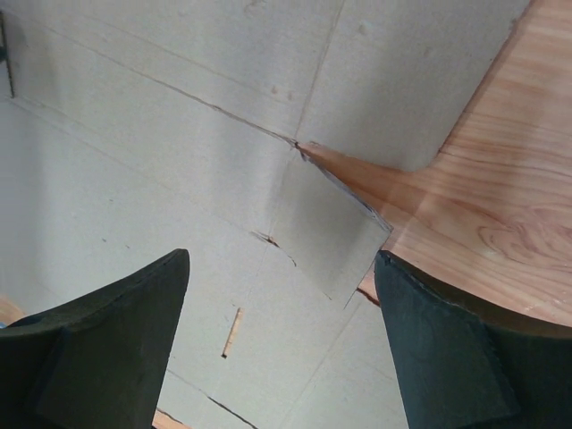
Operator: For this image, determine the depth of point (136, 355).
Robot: 0.098 metres
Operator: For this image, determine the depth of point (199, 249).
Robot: 0.222 metres
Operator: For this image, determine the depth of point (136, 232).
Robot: 0.240 metres
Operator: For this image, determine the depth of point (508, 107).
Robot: 0.125 metres
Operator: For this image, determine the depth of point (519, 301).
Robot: 0.154 metres
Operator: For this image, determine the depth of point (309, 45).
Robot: 0.143 metres
